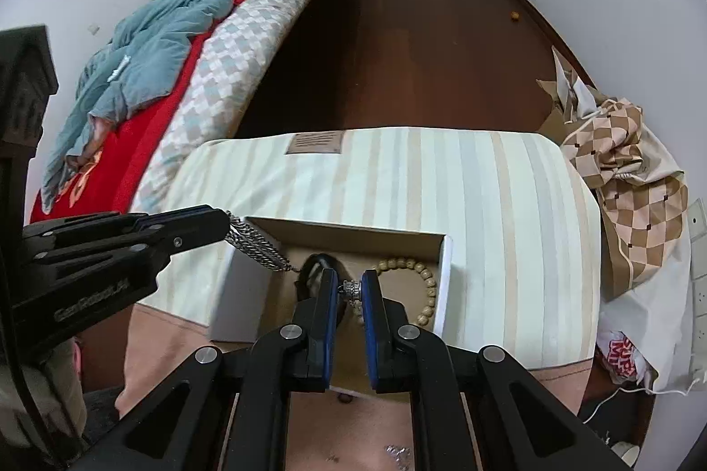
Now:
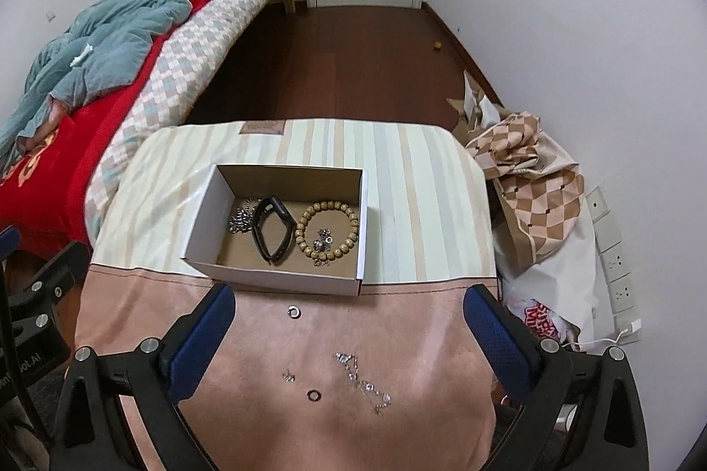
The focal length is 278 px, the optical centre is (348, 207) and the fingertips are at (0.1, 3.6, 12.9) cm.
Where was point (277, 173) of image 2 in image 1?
[331, 231]
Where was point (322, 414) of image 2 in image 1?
out of view
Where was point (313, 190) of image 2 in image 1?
[378, 246]
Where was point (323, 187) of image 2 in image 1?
[392, 244]
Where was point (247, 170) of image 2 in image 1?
[292, 226]
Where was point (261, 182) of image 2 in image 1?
[308, 235]
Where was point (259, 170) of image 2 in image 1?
[307, 227]
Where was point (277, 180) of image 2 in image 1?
[327, 236]
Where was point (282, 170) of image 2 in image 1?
[338, 230]
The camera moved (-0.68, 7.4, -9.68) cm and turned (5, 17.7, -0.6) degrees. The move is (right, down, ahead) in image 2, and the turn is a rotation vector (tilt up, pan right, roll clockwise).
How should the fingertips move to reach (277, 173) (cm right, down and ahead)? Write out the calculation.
Same point in image 1: (331, 231)
Lens distortion: small
Without the rotation = (331, 231) rotated by (-5, -17.7, 0.6) degrees = (239, 258)
Disparity in y = 258 − 173 = 85 px
Pixels from centre = 258 − 207 = 51 px
Depth = (focal length × move down − pixels from centre × move ahead) / disparity = (278 × 7.4 − 51 × (-9.68)) / 85 = (2057.2 − (-493.68)) / 85 = 2550.88 / 85 = 30.0 cm
Right of the camera ≈ -7.9 cm
Down from the camera ≈ -3.8 cm
From the fingertips = (right, down, depth) − fingertips = (-7.9, -3.8, 30.0) − (0.1, 3.6, 12.9) = (-8.0, -7.4, 17.1) cm
Would the fingertips close on that exact spot? no
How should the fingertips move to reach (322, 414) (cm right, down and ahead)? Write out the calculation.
Same point in image 1: out of view, so can't triangulate
Depth ≈ 22.1 cm
Right of the camera ≈ -2.6 cm
Down from the camera ≈ 20.9 cm
From the fingertips = (right, down, depth) − fingertips = (-2.6, 20.9, 22.1) − (0.1, 3.6, 12.9) = (-2.7, 17.3, 9.2) cm
Would the fingertips close on that exact spot? no
